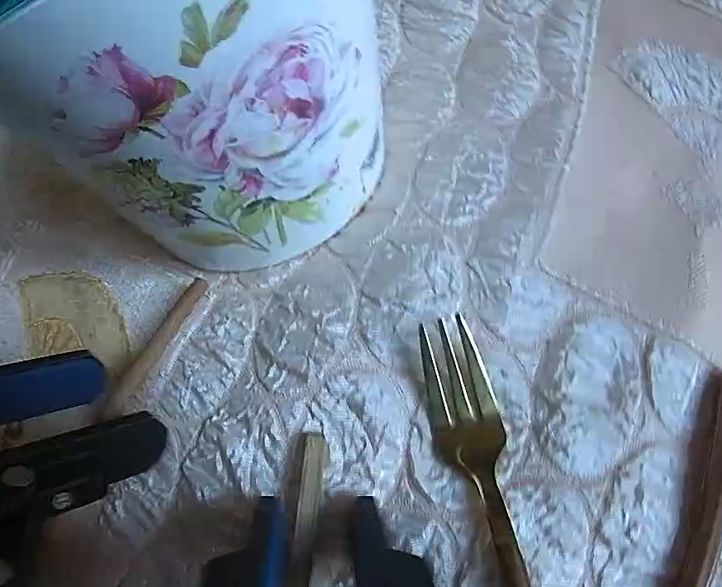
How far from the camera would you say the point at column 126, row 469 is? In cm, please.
11.8
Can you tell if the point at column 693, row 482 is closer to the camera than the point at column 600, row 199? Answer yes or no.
yes
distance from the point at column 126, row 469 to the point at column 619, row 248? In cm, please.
15.1
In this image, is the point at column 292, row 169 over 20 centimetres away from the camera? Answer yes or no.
no
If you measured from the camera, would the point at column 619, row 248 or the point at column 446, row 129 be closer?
point at column 619, row 248
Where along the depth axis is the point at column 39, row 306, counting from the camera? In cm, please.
16.8
